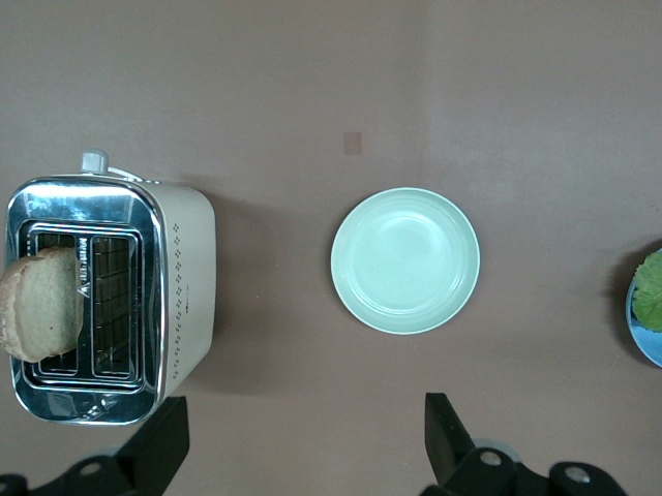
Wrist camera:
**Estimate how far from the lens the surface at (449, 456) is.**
approx. 11.7 cm

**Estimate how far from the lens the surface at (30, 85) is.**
approx. 53.5 cm

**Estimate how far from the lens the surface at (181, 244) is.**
approx. 41.8 cm

